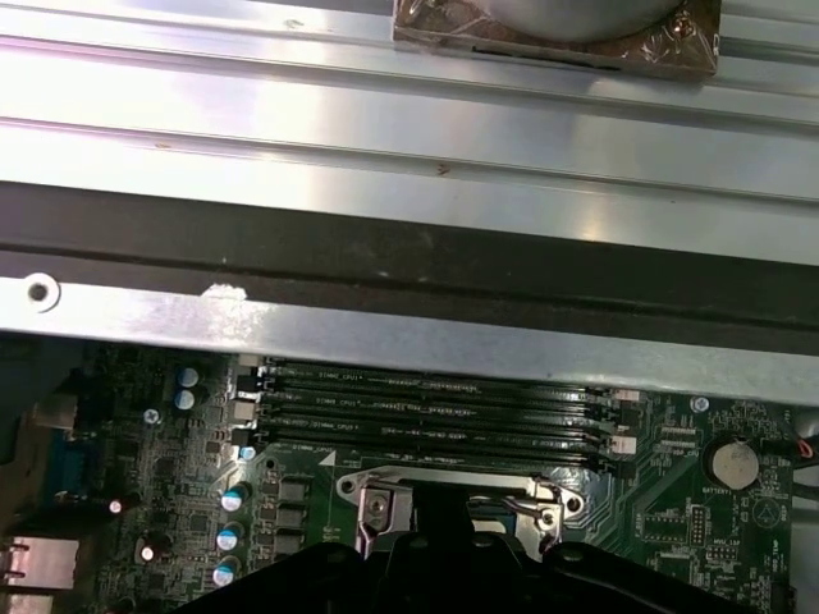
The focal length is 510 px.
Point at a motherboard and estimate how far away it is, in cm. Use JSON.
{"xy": [200, 467], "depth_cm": 20.5}
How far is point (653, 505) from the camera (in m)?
0.212
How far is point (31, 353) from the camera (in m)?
0.140
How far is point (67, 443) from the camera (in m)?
0.198
